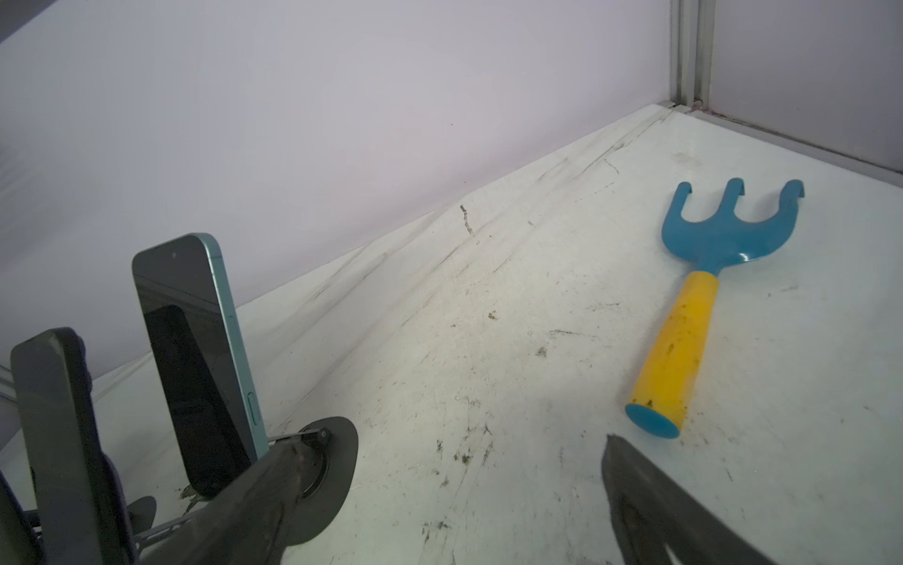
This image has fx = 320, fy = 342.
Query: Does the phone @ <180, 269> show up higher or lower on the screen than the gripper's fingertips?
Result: In the image, the phone @ <180, 269> appears higher than the gripper's fingertips.
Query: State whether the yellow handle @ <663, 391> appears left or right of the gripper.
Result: Should be right.
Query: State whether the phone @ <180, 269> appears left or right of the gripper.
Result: Should be left.
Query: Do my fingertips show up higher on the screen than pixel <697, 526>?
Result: Yes.
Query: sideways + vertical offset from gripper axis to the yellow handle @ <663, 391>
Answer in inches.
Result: It's 4.4 inches right and 1.4 inches down in the gripper's frame.
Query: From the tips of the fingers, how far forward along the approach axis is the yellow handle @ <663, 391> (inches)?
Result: It's 2.3 inches.
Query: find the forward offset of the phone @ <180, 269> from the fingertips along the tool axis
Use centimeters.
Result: About 9.6 centimeters.
